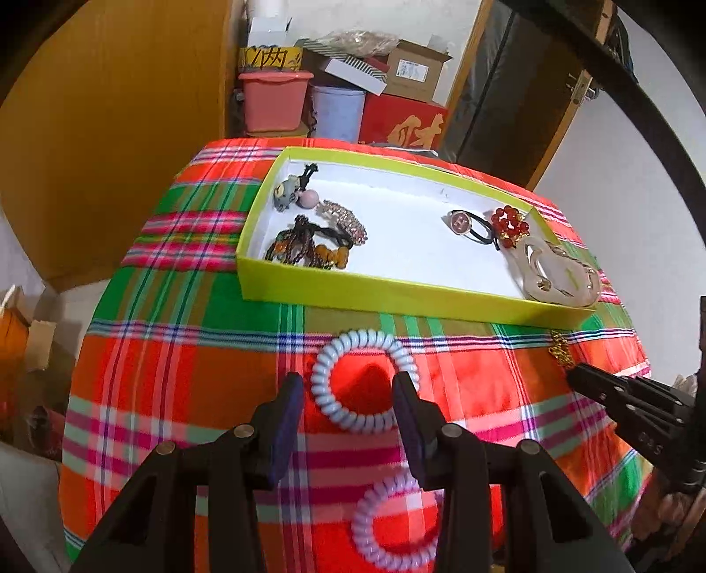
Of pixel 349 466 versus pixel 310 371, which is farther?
pixel 310 371

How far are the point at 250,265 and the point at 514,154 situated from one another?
84.26 inches

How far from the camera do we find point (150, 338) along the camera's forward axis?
0.12 meters

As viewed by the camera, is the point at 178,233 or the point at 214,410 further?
the point at 178,233

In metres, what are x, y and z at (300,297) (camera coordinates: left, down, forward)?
(0.027, -0.006, 0.146)

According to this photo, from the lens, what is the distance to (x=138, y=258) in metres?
0.15

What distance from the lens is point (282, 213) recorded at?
0.641 ft

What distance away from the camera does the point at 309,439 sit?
11.3cm

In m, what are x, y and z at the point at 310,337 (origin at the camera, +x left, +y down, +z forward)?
(0.021, 0.016, 0.142)

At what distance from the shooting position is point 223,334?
133mm

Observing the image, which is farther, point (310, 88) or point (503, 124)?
point (503, 124)

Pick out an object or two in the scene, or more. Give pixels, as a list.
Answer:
- white spiral hair tie (364, 381)

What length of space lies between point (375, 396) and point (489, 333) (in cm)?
9.5

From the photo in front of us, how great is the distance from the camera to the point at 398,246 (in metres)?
0.20

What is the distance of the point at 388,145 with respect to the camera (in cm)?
83.0

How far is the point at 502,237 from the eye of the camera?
0.762 feet

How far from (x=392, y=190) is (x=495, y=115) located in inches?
72.66

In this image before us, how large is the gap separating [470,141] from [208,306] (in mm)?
1966
